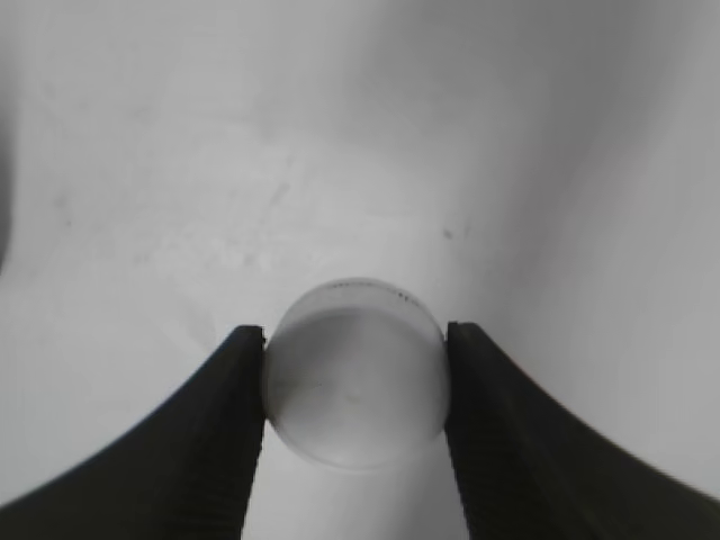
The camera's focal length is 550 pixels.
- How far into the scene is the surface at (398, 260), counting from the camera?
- 22.2 centimetres
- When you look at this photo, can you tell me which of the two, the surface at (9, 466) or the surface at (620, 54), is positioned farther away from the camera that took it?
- The surface at (9, 466)
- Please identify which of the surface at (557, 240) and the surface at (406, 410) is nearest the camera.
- The surface at (406, 410)
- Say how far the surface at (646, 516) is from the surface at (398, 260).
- 16.6 centimetres
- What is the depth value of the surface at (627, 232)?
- 21.0 centimetres
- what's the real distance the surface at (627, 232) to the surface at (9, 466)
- 31.0 centimetres
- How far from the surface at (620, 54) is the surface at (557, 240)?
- 6.8 centimetres
